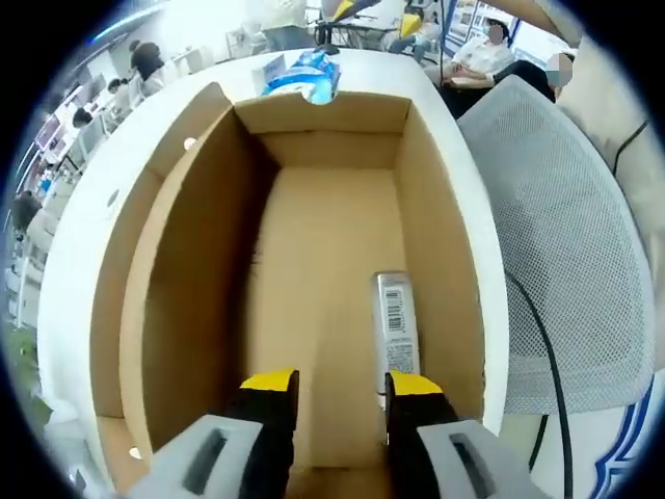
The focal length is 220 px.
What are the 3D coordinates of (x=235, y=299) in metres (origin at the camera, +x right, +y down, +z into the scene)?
(-0.086, 0.022, 0.159)

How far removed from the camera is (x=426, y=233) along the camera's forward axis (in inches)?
5.33

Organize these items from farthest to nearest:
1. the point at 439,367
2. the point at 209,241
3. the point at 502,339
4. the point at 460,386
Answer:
the point at 502,339
the point at 209,241
the point at 439,367
the point at 460,386

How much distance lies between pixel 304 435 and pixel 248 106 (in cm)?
26.3

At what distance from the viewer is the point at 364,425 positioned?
5.23 inches

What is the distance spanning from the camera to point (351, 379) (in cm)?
14.5

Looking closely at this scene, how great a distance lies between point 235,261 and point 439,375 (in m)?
0.171

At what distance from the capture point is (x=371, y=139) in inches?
6.84

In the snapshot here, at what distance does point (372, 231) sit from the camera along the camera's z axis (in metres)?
0.187

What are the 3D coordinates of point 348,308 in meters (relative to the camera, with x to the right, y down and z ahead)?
(0.004, 0.027, 0.163)

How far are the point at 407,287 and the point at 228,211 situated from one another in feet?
0.486

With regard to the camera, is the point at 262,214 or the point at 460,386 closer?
the point at 460,386

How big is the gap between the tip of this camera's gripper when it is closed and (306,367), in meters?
0.039

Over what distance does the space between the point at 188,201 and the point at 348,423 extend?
0.187 meters

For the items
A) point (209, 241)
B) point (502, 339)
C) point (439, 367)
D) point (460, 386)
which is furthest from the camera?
point (502, 339)

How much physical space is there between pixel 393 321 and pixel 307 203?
129mm

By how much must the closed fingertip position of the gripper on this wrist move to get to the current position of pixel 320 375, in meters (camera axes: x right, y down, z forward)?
(-0.014, 0.025, 0.022)

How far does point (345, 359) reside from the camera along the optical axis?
0.151m

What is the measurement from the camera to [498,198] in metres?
0.238

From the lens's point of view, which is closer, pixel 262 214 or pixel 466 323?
pixel 466 323

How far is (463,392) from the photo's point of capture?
0.080m

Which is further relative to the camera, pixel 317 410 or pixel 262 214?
pixel 262 214

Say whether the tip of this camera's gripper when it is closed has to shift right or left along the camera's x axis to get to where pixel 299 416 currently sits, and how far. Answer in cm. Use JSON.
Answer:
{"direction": "left", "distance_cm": 2.9}

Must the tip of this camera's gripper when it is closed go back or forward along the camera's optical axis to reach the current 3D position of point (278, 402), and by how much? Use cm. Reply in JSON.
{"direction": "back", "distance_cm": 5.2}

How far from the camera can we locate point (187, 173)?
0.335ft

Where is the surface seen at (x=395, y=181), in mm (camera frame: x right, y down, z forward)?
(53, -91, 204)

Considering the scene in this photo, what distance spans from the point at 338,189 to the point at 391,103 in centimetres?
9.7
